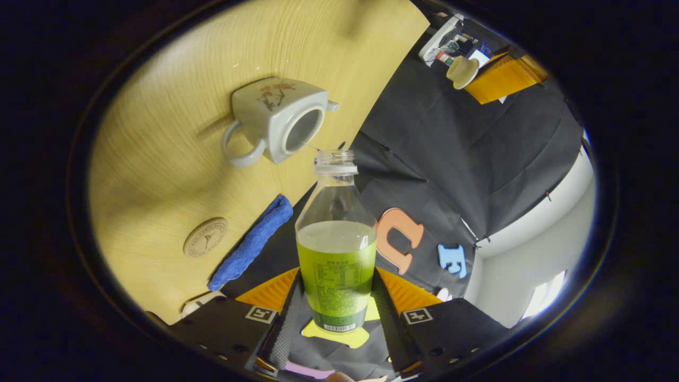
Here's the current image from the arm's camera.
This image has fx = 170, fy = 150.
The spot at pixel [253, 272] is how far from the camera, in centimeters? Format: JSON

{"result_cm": 46.2}

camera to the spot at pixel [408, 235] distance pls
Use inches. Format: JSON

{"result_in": 31.4}

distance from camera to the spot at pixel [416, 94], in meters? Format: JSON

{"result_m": 0.677}

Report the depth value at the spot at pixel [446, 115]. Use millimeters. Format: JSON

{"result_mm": 696}

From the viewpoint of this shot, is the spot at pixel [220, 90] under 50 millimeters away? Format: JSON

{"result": false}

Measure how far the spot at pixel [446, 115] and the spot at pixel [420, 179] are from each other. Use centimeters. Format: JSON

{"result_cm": 50.7}

